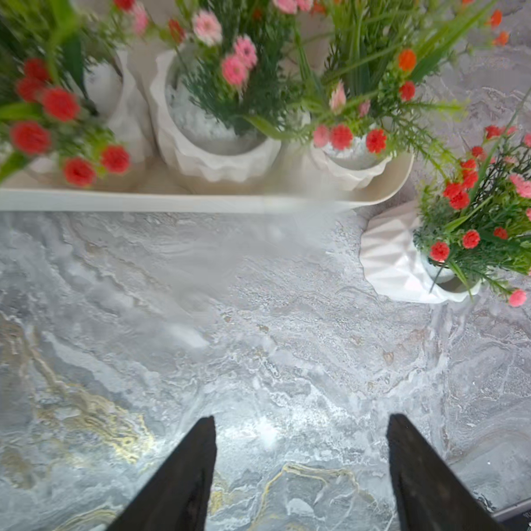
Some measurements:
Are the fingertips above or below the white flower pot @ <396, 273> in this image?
below
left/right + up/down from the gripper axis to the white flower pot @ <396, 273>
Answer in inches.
3.2 inches to the right and 1.5 inches down
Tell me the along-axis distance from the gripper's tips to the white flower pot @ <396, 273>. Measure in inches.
6.4 inches
